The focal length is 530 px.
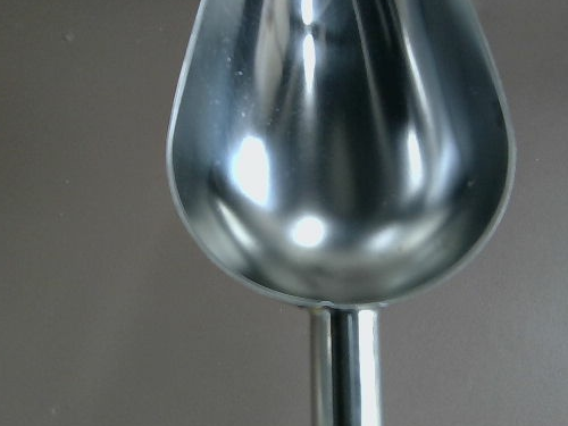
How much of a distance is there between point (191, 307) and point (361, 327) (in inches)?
8.71

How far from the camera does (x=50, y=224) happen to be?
0.319 meters

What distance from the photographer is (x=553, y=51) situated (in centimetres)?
32.4

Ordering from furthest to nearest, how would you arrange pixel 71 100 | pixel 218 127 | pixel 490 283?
pixel 71 100, pixel 490 283, pixel 218 127

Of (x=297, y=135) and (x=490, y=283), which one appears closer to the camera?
(x=297, y=135)

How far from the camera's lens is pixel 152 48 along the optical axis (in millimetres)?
331

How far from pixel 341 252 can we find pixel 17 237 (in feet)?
0.779

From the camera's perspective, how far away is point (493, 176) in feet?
0.680

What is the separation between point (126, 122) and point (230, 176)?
20.1cm

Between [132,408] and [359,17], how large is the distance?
0.811 ft

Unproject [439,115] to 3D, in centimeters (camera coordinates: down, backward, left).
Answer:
(-3.1, -16.7, -5.0)

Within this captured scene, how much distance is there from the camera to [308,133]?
0.162 m

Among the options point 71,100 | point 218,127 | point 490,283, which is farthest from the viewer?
point 71,100

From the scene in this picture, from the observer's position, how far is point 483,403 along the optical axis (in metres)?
0.299

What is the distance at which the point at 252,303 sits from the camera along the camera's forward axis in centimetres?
30.9

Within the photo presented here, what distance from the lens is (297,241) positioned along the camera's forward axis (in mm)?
157

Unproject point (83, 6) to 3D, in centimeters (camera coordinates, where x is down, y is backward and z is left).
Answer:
(-13.2, -33.6, 12.8)

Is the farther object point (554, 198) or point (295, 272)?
point (554, 198)

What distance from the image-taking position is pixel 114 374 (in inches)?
12.07

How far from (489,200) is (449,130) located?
0.034 meters

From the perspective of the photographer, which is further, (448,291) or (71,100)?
(71,100)

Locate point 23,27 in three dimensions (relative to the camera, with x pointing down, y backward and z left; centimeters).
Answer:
(-11.8, -33.5, 16.5)

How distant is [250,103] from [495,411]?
243 mm
